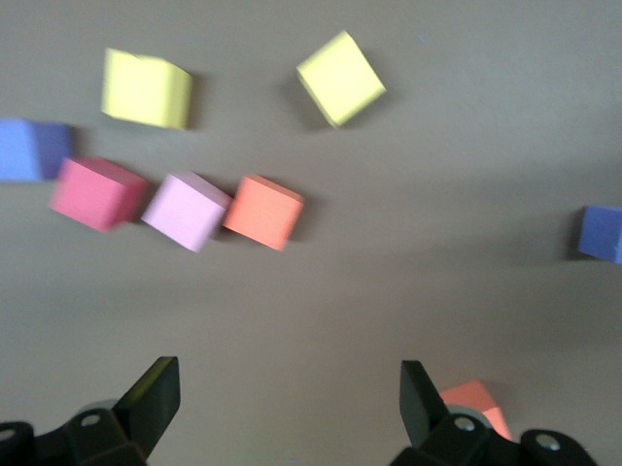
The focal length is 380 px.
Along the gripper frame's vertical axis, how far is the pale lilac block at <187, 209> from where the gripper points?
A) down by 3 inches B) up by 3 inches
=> B
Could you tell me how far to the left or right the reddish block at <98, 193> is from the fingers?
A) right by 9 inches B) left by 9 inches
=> B
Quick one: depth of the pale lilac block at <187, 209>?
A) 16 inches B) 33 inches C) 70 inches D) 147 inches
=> A
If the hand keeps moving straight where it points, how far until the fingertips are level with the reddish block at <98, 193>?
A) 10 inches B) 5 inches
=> A
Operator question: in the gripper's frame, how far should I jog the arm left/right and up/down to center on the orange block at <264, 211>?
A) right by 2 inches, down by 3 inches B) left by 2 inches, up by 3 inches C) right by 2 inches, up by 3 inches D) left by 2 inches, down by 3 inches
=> B
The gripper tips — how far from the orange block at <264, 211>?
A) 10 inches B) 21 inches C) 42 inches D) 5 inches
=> A
